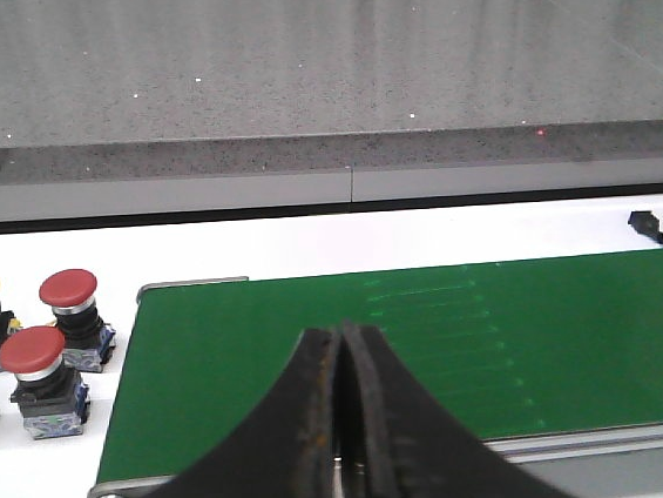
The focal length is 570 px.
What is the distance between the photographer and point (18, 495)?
0.366 m

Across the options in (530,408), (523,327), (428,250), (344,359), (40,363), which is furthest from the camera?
(428,250)

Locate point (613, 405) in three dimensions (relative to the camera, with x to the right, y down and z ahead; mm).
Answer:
(161, 89, 332)

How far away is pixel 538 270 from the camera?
42.8 centimetres

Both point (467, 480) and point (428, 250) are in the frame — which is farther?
point (428, 250)

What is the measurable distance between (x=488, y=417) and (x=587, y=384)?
6.7cm

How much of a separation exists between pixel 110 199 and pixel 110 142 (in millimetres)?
69

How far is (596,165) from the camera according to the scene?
24.27 inches

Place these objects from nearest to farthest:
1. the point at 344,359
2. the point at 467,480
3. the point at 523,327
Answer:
the point at 467,480, the point at 344,359, the point at 523,327

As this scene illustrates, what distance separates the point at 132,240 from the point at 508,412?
40.7 cm

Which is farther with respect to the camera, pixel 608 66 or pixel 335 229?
pixel 608 66

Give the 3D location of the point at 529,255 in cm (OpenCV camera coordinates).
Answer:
(19.1, 0.6, 55.5)

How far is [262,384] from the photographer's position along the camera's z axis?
34.8 centimetres

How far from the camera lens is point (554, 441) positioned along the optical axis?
1.051 ft

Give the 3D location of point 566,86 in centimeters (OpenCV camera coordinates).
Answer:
(26.4, -18.3, 64.4)

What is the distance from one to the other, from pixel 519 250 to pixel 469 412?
0.886ft

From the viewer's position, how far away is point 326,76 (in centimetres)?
67.8

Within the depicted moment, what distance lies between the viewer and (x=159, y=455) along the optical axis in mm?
311

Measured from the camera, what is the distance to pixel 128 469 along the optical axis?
11.99 inches

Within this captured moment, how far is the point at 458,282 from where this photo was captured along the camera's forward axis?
0.419 meters

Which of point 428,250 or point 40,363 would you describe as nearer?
point 40,363

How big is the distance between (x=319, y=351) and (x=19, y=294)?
1.639 feet

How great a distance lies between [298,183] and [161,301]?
23.3cm
